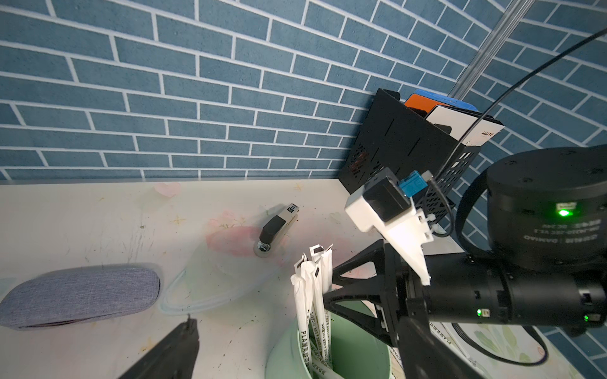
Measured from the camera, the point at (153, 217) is 41.0 centimeters away.
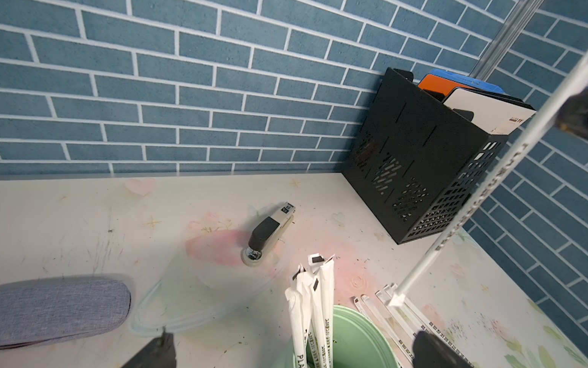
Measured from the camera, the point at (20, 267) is 32.8 centimeters away.
